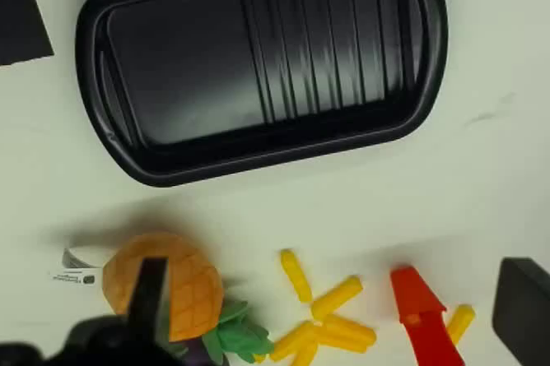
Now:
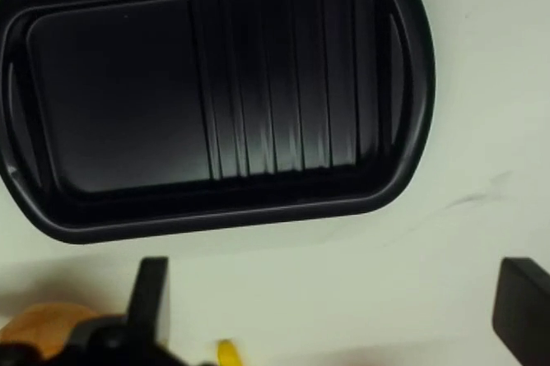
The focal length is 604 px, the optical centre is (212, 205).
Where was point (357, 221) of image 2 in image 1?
[389, 146]
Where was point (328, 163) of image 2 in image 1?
[362, 101]
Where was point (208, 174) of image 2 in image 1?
[263, 119]
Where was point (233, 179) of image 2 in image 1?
[284, 121]
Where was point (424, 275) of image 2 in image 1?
[446, 183]
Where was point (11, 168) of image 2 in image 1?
[107, 131]
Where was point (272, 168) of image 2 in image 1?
[316, 109]
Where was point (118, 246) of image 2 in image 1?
[196, 185]
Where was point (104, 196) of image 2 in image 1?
[180, 146]
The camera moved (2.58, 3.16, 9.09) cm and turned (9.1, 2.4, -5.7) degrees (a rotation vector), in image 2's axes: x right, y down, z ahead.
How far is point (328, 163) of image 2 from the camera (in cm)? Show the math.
Match in image 1: (362, 101)
Lens distortion: small
Without the rotation = (362, 101) rotated by (-9.1, -2.4, 5.7) degrees = (338, 212)
Shift in y = 212 − 163 = 49 px
Pixels from centre = 212 − 205 = 7 px
Depth = (focal length × move down − pixels from centre × move ahead) / shift = (604 × 3.16 − 7 × 9.09) / 49 = (1908.64 − 63.63) / 49 = 1845.01 / 49 = 37.7 cm
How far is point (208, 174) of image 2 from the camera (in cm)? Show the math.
Match in image 1: (263, 119)
Lens distortion: small
Without the rotation = (263, 119) rotated by (-9.1, -2.4, 5.7) degrees = (241, 220)
Shift in y = 220 − 174 = 46 px
Pixels from centre = 220 − 205 = 15 px
Depth = (focal length × move down − pixels from centre × move ahead) / shift = (604 × 3.16 − 15 × 9.09) / 46 = (1908.64 − 136.35) / 46 = 1772.29 / 46 = 38.5 cm
